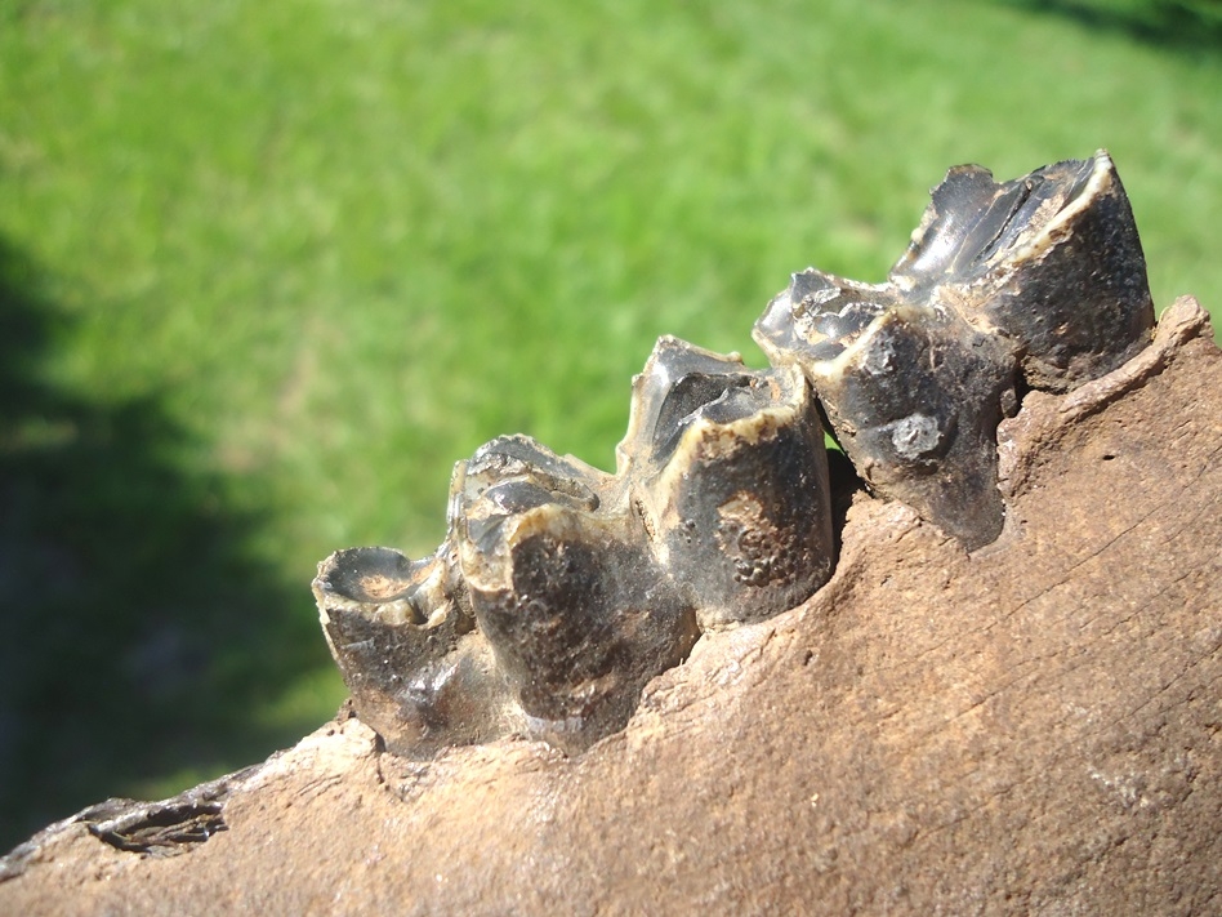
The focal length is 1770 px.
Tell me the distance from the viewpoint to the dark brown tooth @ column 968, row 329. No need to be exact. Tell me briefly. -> I'd estimate 0.08 m.
